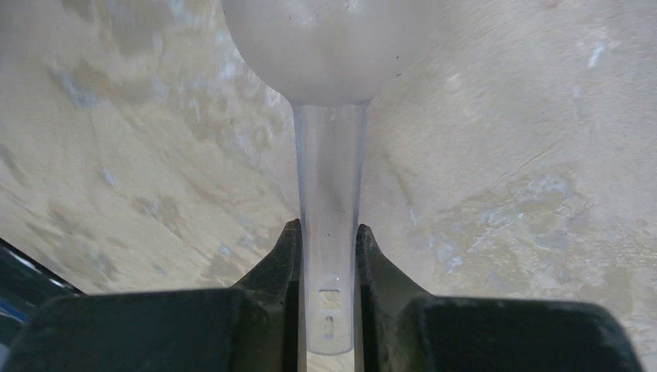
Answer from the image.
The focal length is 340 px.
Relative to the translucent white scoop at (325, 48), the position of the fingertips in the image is lower.
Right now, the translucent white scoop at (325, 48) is 8.5 centimeters from the gripper tips.
